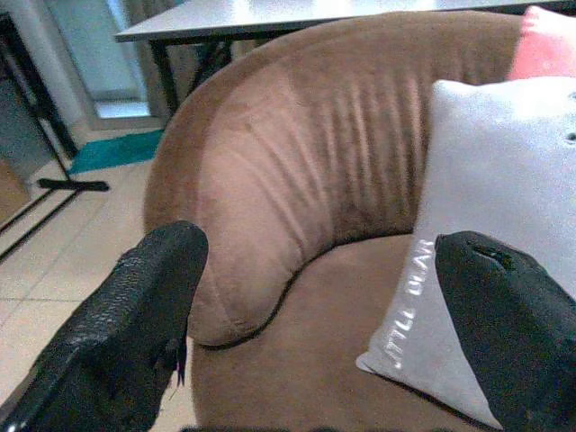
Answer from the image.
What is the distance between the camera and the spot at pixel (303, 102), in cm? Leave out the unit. 59.7
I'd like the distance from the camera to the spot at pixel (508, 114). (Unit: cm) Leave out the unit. 41.4
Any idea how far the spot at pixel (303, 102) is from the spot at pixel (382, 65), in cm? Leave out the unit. 15.4
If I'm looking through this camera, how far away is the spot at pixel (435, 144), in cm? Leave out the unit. 47.8
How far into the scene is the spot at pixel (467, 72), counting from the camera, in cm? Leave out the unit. 62.5
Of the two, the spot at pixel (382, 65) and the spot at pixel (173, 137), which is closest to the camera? spot at pixel (173, 137)
